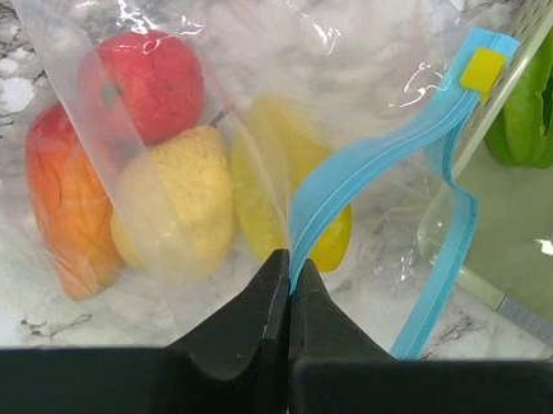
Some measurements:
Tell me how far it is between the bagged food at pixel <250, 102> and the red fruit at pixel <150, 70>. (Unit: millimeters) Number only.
67

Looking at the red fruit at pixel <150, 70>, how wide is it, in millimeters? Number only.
71

